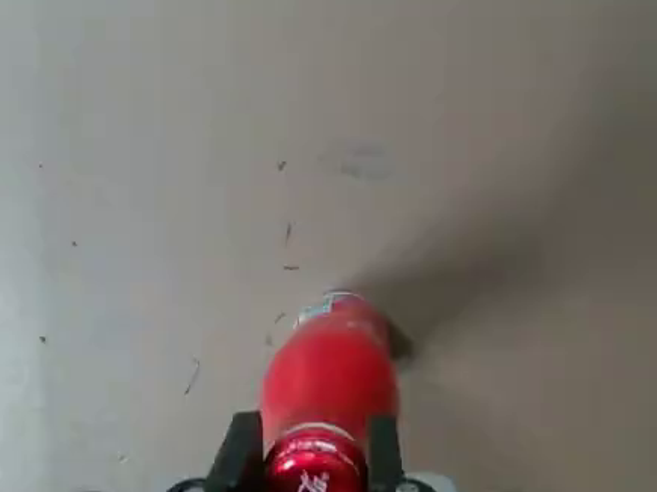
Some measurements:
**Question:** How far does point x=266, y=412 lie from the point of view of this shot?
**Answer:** about 6.6 inches

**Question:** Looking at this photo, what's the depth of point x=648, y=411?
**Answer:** about 12.3 inches

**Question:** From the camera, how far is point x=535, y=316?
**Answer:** about 12.3 inches

